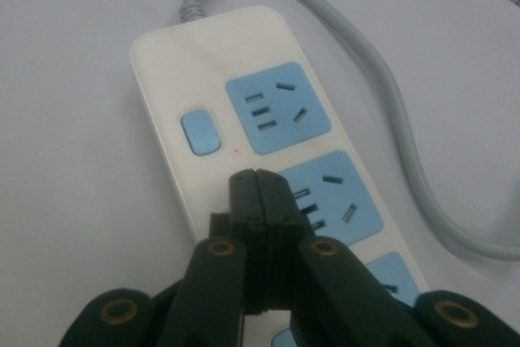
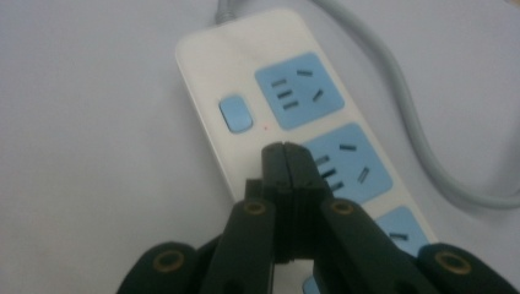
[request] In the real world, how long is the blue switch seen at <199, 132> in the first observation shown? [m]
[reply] ~0.017 meters.
